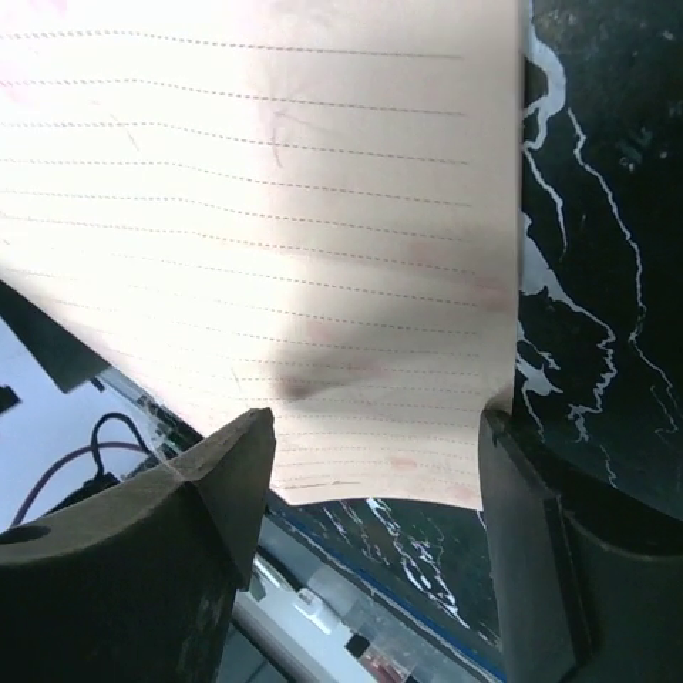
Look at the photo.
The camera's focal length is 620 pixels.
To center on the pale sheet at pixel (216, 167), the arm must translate left.
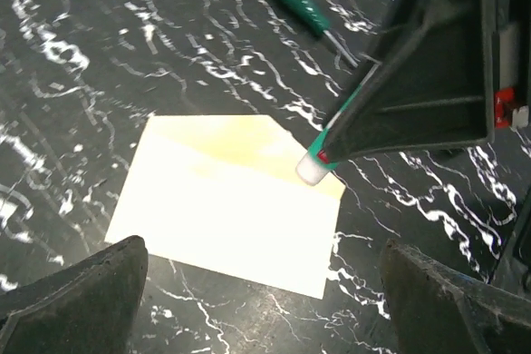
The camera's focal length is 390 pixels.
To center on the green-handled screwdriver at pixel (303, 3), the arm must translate right.
